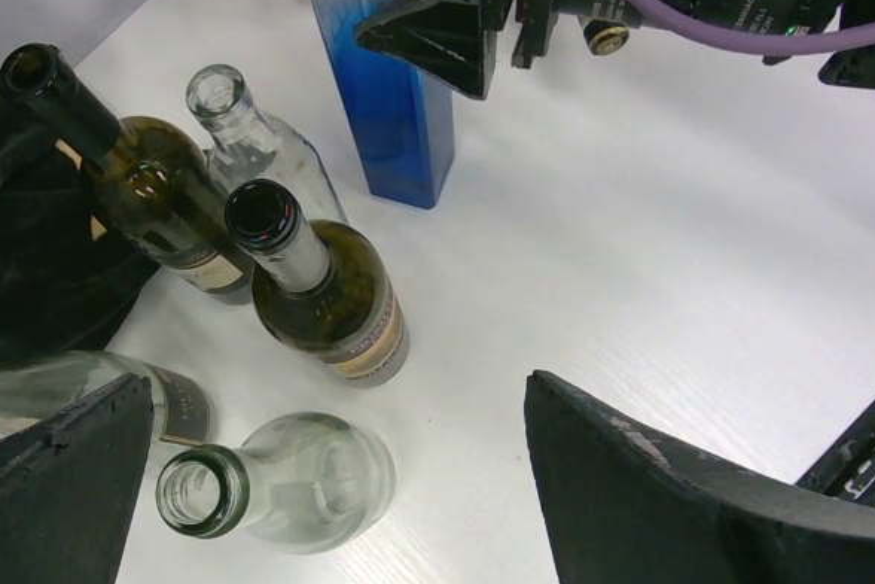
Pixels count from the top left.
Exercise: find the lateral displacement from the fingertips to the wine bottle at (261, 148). 4.1 cm to the left
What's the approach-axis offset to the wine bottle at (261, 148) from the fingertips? Roughly 20.1 cm
